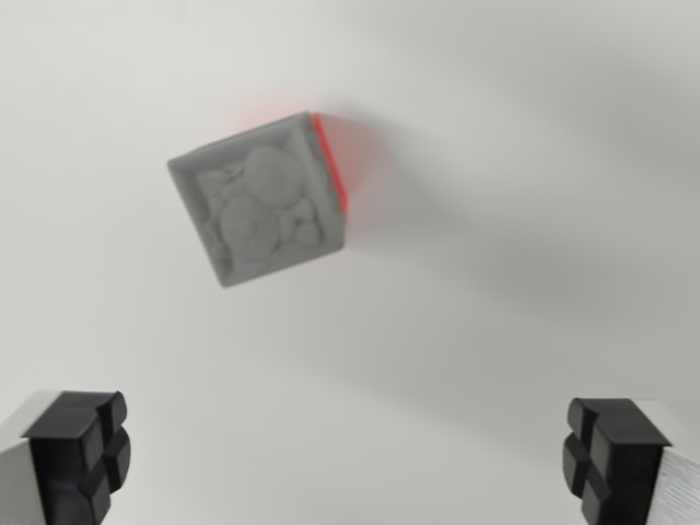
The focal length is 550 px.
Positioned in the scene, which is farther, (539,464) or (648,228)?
(539,464)

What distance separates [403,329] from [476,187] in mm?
99

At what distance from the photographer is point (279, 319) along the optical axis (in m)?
0.349

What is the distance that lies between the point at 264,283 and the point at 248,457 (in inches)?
4.98

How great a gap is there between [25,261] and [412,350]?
0.243 meters

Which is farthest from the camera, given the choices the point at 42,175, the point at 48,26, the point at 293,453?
the point at 293,453

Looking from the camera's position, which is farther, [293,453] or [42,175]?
[293,453]

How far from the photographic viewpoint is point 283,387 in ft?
1.192

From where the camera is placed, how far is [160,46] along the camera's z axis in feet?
0.984

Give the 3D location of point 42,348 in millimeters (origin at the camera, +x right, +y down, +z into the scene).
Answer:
(-200, 53, 353)

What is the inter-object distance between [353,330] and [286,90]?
0.492 feet

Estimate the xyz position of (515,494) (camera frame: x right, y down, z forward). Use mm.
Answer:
(110, 161, 389)

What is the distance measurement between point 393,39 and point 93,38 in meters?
0.160

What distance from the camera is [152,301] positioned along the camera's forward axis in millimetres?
345

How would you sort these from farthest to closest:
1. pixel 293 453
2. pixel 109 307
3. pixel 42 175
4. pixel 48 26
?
pixel 293 453, pixel 109 307, pixel 42 175, pixel 48 26

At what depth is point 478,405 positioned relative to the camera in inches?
14.46

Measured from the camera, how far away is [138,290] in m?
0.342

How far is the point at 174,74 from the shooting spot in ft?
0.998

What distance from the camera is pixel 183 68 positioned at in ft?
0.995

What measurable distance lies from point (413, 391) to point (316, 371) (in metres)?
0.065

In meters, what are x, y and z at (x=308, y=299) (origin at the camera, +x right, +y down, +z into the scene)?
(-0.031, 0.022, 0.344)

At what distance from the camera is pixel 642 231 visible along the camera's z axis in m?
0.332

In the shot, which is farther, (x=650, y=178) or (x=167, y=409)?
(x=167, y=409)
